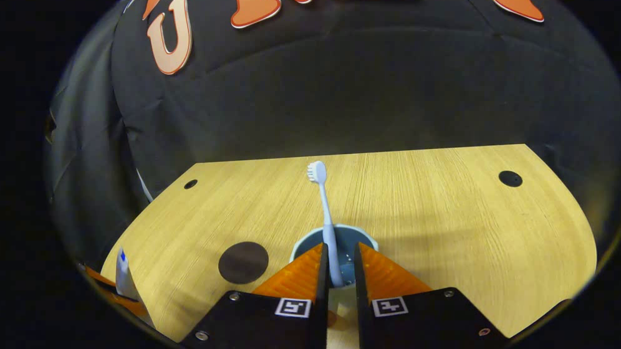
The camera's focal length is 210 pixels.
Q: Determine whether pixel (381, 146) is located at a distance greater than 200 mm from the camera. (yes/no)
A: Yes.
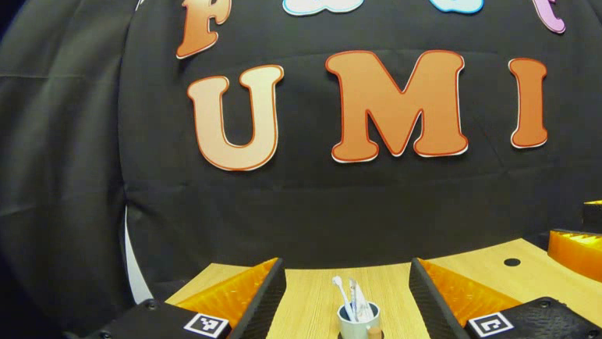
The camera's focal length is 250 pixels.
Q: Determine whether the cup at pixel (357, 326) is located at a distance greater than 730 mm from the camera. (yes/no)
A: No.
